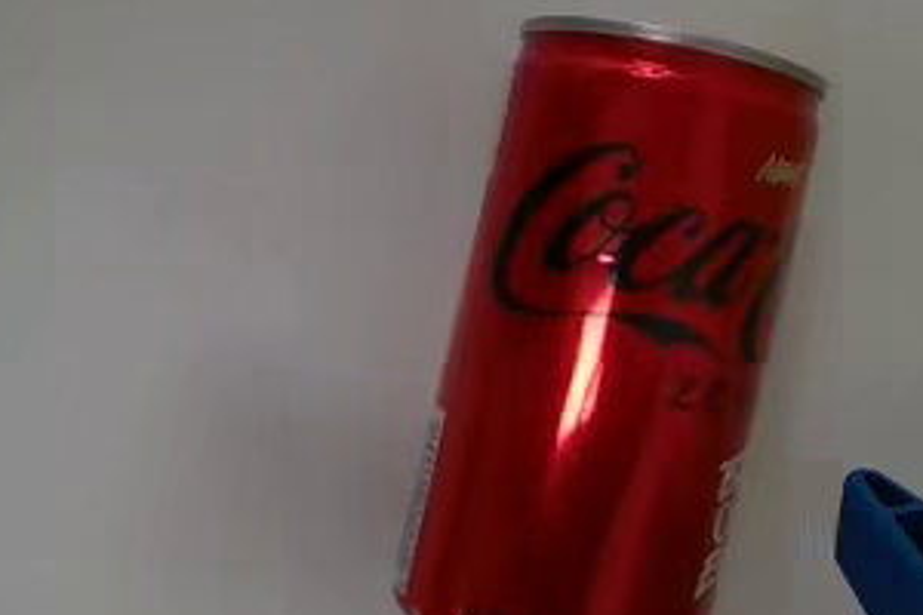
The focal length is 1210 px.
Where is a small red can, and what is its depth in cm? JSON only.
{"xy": [583, 462], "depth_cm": 18.1}
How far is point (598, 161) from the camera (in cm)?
18.3
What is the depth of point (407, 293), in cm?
23.2
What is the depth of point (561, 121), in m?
0.188
